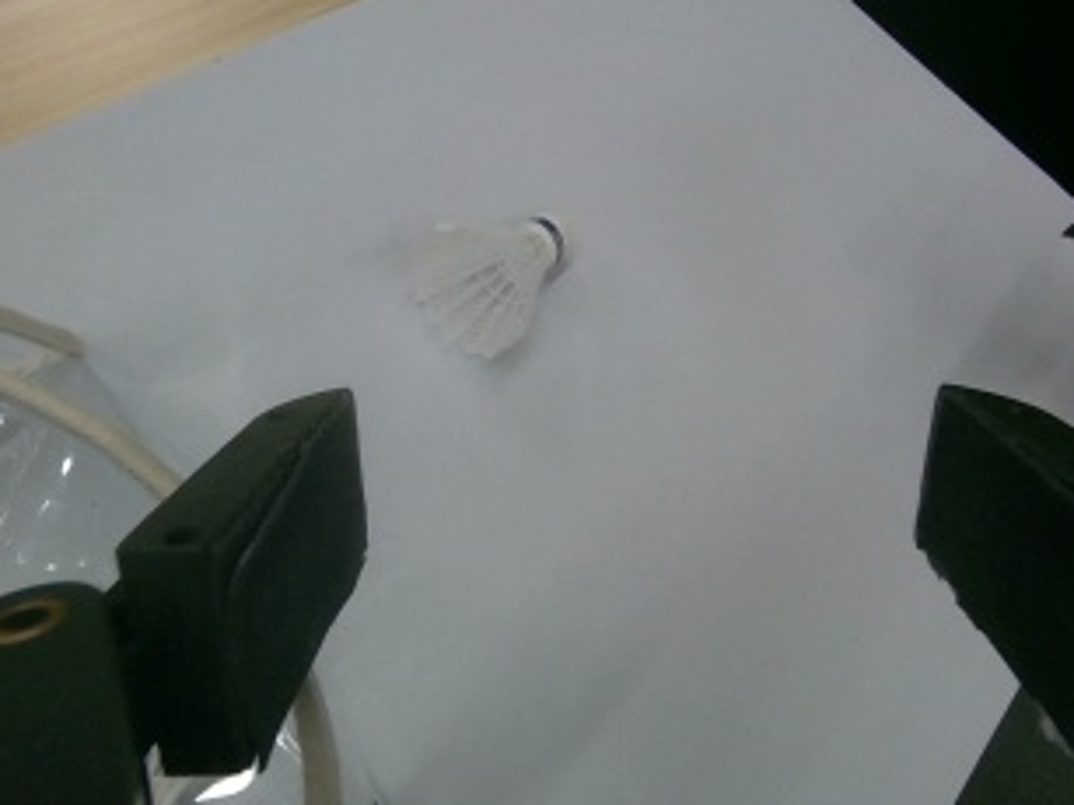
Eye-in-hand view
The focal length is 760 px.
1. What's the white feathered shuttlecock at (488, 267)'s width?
6.1 centimetres
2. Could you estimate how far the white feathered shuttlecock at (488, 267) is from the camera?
37.8 centimetres
